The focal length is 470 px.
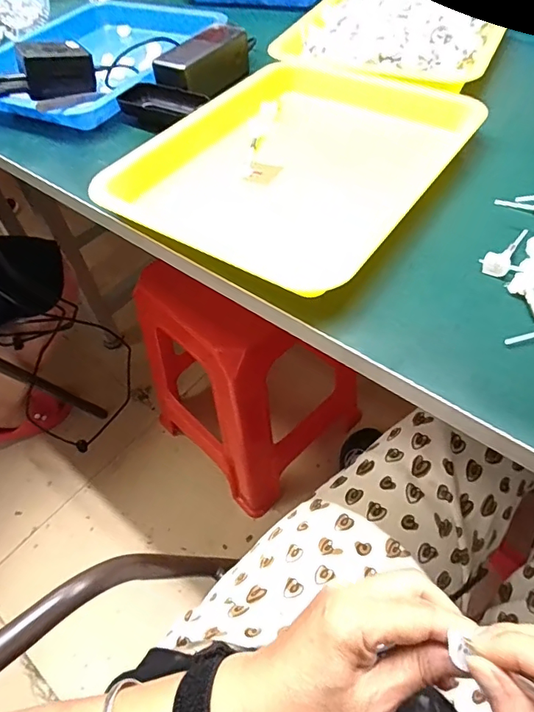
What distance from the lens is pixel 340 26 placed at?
1.990 ft

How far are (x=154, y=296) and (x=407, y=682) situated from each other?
2.118 feet

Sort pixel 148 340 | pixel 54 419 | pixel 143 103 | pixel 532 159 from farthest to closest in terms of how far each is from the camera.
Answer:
pixel 54 419 > pixel 148 340 > pixel 143 103 > pixel 532 159

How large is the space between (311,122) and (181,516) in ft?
2.655

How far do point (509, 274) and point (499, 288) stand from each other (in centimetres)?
1.3

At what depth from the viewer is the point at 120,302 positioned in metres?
1.278

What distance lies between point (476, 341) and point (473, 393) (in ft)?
0.141

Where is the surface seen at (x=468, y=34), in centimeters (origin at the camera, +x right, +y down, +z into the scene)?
(25.5, -40.7, 59.3)

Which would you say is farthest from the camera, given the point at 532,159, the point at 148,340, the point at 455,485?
the point at 148,340

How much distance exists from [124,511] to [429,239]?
0.889 metres

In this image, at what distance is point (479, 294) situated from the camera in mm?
353

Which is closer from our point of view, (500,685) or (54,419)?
(500,685)

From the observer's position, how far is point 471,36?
593 millimetres

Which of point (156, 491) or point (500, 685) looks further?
point (156, 491)

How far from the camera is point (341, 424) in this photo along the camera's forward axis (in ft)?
3.398

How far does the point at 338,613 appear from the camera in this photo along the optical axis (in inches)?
9.57

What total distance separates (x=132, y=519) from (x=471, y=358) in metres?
0.892

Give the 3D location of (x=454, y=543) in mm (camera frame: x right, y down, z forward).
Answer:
(165, 164, 411)

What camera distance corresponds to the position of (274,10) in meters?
0.764

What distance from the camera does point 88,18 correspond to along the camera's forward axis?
2.481ft

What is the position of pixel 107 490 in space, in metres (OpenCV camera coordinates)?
(-0.362, 0.305, 1.060)

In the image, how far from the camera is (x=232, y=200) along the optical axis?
0.441 m

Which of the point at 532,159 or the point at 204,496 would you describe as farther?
the point at 204,496
